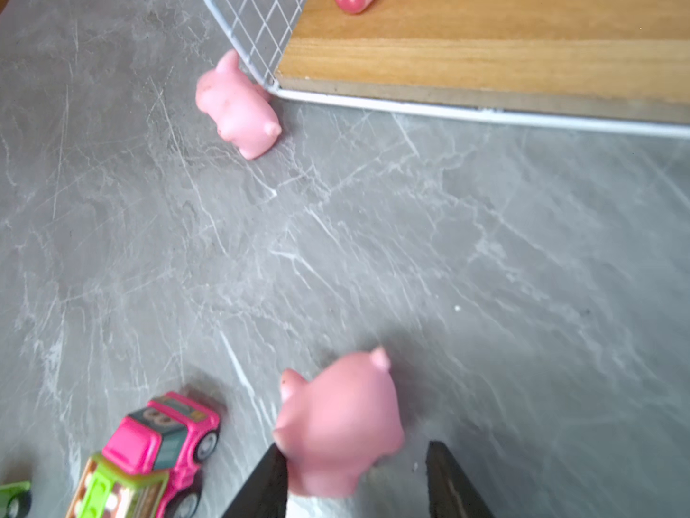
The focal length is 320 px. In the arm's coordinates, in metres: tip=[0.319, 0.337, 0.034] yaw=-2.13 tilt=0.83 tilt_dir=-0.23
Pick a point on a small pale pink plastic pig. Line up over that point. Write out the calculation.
Small pale pink plastic pig: at (231, 98)
Where the gripper would land: (354, 458)
Gap right in the picture ≈ -0.054 m
Gap up in the picture ≈ 0.132 m
Picture right, in the arm's axes = (cos(yaw), sin(yaw)) = (cos(-2.13), sin(-2.13)) = (-0.531, -0.848)
Picture up, in the arm's axes = (-sin(yaw), cos(yaw)) = (0.848, -0.531)
Move = gap right * picture right + gap up * picture up = -0.054 * (-0.531, -0.848) + 0.132 * (0.848, -0.531) = (0.141, -0.024) m
Goal = tip + move = (0.319, 0.337) + (0.141, -0.024) = (0.460, 0.313) m
Distance to move = sqrt(0.141^2 + (-0.024)^2) = 0.143 m
Lined up already (within 0.02 m)? 0.143 >= 0.02, so no
